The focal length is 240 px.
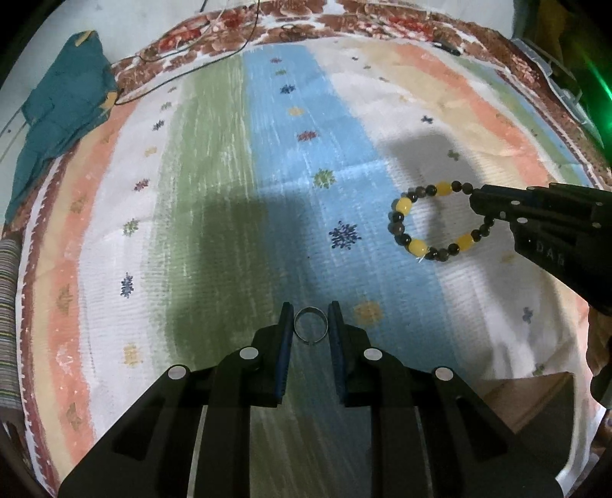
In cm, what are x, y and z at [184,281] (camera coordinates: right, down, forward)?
(-9.5, 2.2, 16.0)

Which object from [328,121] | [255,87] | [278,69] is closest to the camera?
[328,121]

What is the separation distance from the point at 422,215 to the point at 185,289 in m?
0.19

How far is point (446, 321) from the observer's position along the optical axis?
14.4 centimetres

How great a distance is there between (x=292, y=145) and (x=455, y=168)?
16.5cm

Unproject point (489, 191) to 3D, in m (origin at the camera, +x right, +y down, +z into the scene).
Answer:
(0.133, -0.046, 0.134)

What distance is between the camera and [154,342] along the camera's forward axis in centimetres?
13.9

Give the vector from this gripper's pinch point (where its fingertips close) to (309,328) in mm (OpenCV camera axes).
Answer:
(0, 15, 17)

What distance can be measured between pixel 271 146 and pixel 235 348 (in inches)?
7.18

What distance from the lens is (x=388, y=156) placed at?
200mm

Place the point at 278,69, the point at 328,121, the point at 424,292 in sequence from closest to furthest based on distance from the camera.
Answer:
the point at 424,292 → the point at 328,121 → the point at 278,69

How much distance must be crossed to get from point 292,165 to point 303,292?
0.12 m

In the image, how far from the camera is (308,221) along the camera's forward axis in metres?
0.18

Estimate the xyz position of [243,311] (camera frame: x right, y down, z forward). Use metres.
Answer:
(-0.045, 0.040, 0.152)

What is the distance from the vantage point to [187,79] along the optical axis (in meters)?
0.30

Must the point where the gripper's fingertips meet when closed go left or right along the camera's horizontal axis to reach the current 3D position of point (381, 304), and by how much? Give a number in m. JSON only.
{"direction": "right", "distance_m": 0.049}

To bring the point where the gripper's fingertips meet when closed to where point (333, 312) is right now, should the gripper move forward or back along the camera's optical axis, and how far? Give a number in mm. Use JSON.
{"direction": "back", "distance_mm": 18}

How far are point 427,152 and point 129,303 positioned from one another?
31.0 cm

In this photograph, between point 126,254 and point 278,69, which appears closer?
point 126,254

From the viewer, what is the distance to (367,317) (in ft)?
0.49

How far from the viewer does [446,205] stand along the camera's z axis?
0.583 feet

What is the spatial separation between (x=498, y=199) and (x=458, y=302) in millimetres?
81

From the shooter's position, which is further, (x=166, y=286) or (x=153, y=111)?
(x=153, y=111)

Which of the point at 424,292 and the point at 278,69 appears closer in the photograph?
the point at 424,292

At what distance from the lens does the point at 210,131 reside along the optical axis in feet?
0.75

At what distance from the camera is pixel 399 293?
15.5 centimetres

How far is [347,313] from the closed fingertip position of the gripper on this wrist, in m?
0.03
